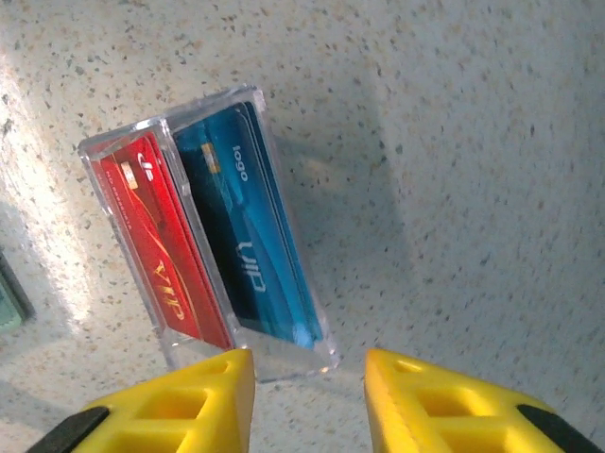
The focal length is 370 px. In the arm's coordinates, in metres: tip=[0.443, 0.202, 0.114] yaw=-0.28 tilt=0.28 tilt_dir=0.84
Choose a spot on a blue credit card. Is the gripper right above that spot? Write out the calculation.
Blue credit card: at (221, 148)
Spot straight below the gripper: (295, 308)
Offset right in the picture ≈ -0.023 m
Offset up in the picture ≈ 0.055 m
Picture right, in the arm's axes = (cos(yaw), sin(yaw)) = (cos(-0.28), sin(-0.28)) = (0.961, -0.276)
Picture up, in the arm's axes = (-sin(yaw), cos(yaw)) = (0.276, 0.961)
Move = offset right × picture right + offset up × picture up = -0.023 × (0.961, -0.276) + 0.055 × (0.276, 0.961) = (-0.007, 0.059) m
New position = tip + move = (0.443, 0.202) + (-0.007, 0.059) = (0.436, 0.261) m
Length of the move = √((-0.007)² + 0.059²) = 0.059 m
Lined up (within 0.02 m)? 0.059 ≥ 0.02, so no
